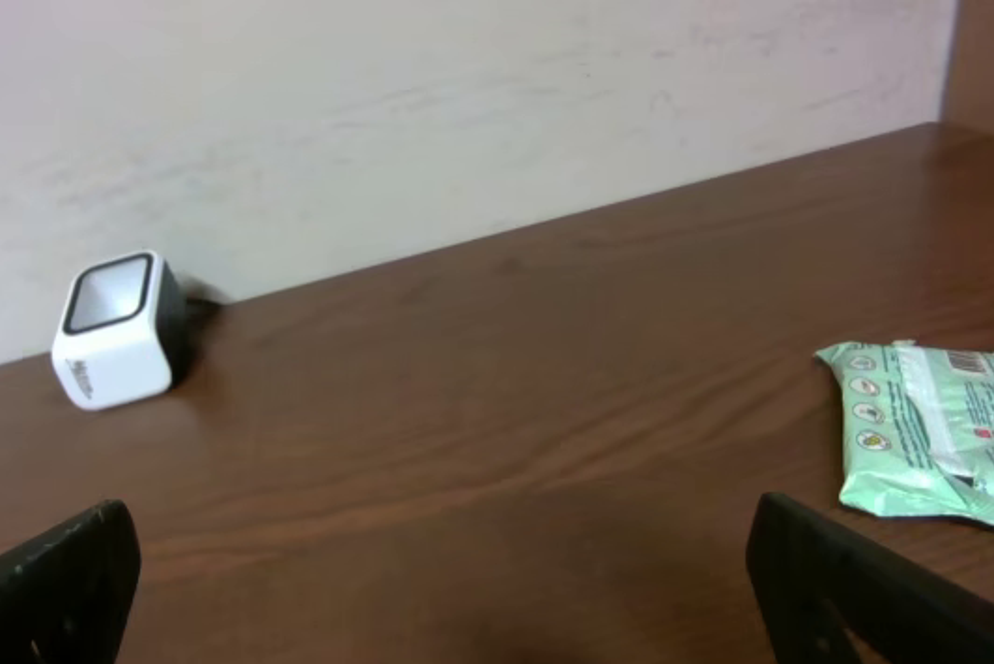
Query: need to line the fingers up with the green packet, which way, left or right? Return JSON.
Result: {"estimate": "right"}
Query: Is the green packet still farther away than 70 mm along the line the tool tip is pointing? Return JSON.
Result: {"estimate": true}
